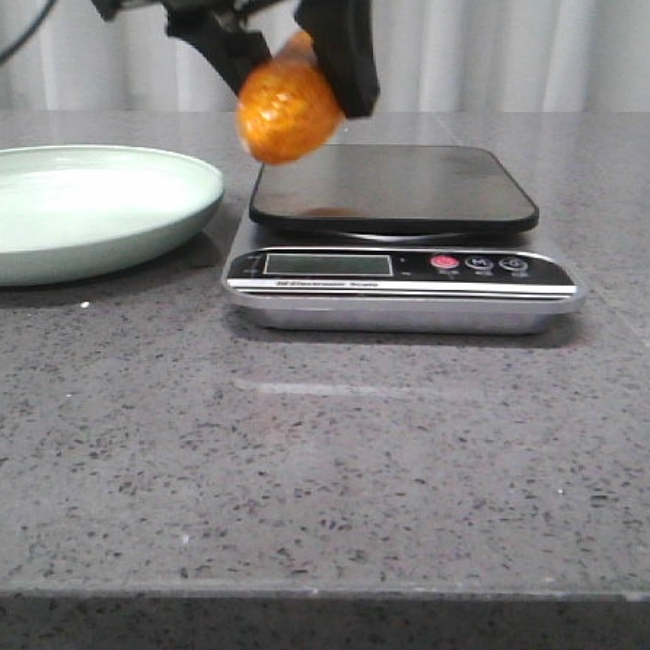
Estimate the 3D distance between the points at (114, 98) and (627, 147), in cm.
59.1
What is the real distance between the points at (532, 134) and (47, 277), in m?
0.66
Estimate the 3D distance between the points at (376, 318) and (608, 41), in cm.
67.8
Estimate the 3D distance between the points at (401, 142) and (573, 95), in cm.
18.9
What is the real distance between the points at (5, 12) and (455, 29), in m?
0.50
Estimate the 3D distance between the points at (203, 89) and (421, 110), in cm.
23.3
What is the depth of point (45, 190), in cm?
47.2
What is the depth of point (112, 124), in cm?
79.2
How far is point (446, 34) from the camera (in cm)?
73.2
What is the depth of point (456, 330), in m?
0.29
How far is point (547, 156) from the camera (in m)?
0.78
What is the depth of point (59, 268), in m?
0.31
